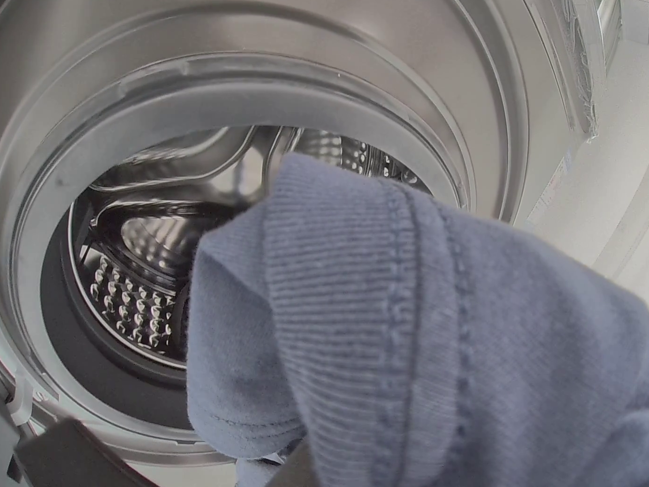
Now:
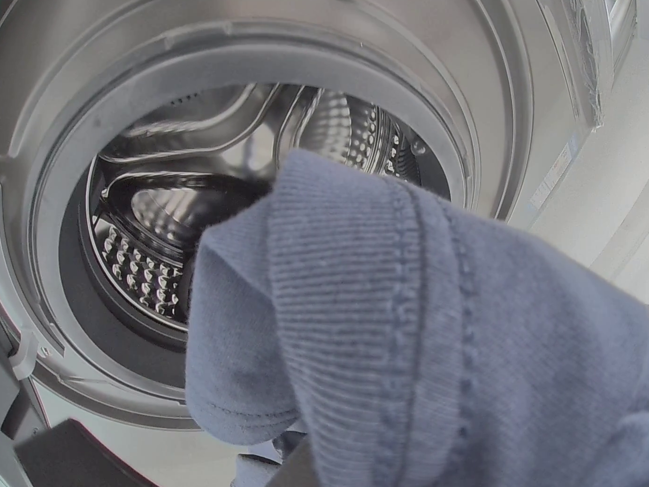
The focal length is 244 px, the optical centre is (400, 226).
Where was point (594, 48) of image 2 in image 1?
[588, 58]
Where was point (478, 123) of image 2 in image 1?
[472, 147]
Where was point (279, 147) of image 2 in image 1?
[269, 170]
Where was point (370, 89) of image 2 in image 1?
[352, 125]
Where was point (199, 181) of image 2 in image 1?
[190, 209]
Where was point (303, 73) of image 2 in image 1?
[276, 111]
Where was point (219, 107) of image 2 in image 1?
[206, 133]
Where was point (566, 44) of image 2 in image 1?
[560, 57]
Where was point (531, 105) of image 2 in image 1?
[526, 123]
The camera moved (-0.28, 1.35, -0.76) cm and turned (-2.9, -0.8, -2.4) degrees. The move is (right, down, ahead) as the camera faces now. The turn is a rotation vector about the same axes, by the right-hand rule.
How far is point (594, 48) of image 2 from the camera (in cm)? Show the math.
Same point in image 1: (588, 58)
Lens distortion: too large to triangulate
Estimated depth ≈ 14.3 cm
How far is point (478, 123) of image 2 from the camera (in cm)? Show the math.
Same point in image 1: (472, 147)
Lens distortion: too large to triangulate
Estimated depth ≈ 14.9 cm
